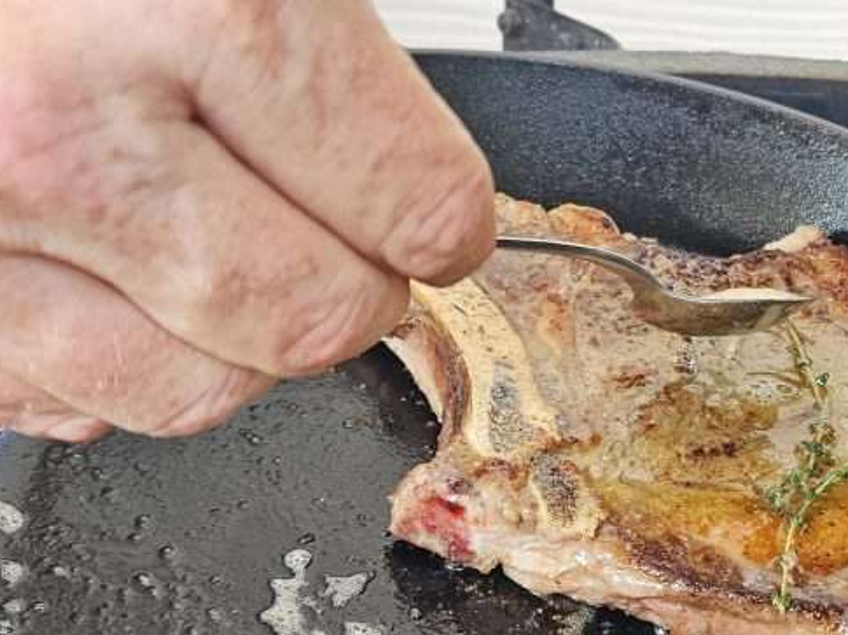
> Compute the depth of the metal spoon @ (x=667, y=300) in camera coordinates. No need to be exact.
44 cm
